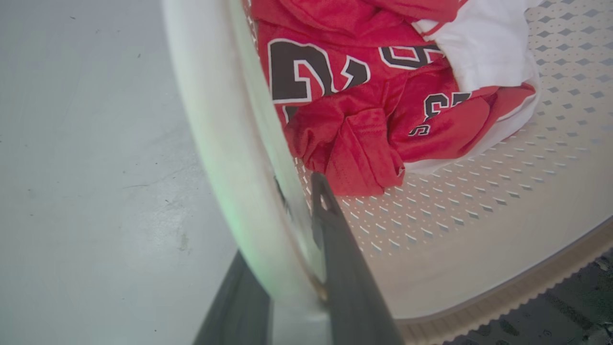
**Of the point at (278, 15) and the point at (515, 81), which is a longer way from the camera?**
the point at (515, 81)

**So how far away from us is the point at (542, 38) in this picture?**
around 21.2 cm

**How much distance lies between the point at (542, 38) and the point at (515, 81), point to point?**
around 6.0 cm

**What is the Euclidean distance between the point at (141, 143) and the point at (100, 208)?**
around 7.4 cm

